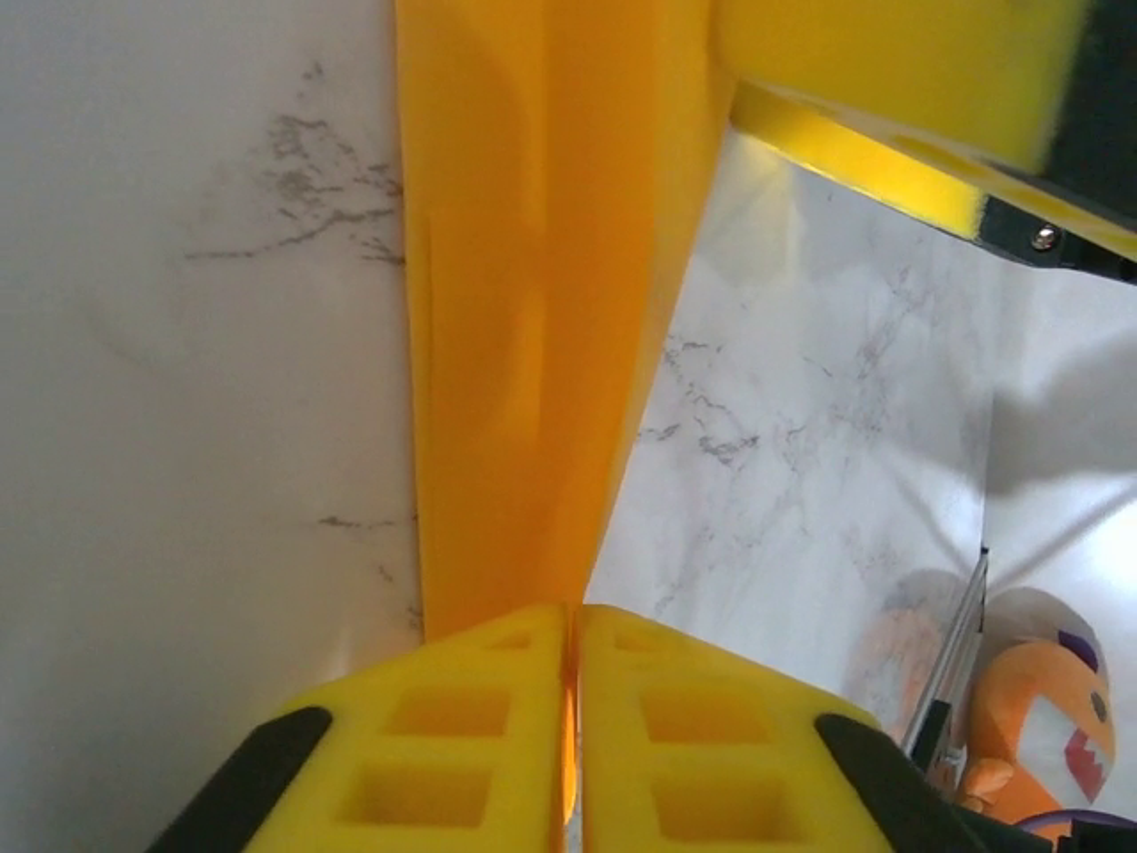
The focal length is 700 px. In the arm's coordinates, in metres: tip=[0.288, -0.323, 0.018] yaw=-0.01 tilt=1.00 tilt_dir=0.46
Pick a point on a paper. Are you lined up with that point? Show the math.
Paper: pixel (535, 267)
Spot straight below the gripper: (525, 624)
Gap right in the picture ≈ -0.002 m
Gap up in the picture ≈ 0.050 m
Picture right, in the arm's axes = (cos(yaw), sin(yaw)) = (cos(-0.01), sin(-0.01)) = (1.000, -0.010)
Picture up, in the arm's axes = (-sin(yaw), cos(yaw)) = (0.010, 1.000)
Move = gap right × picture right + gap up × picture up = -0.002 × (1.000, -0.010) + 0.050 × (0.010, 1.000) = (-0.002, 0.050) m
New position = tip + move = (0.288, -0.323) + (-0.002, 0.050) = (0.286, -0.273) m
Length of the move = √((-0.002)² + 0.050²) = 0.050 m
Lined up (within 0.02 m)? 0.050 ≥ 0.02, so no
